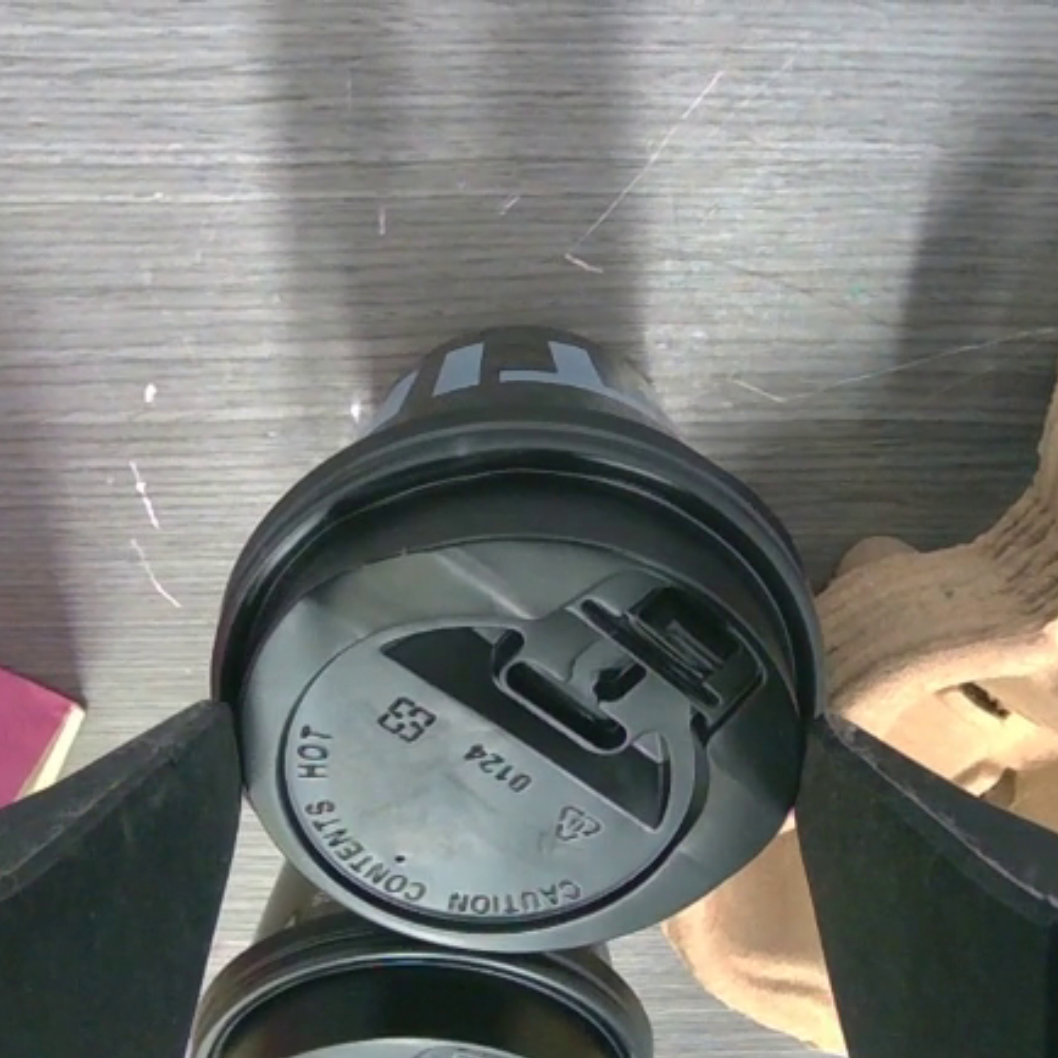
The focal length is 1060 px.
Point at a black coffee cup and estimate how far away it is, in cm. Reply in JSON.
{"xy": [515, 669], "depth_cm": 13.5}
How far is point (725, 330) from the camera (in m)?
0.22
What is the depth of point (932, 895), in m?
0.10
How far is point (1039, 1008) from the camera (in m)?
0.08
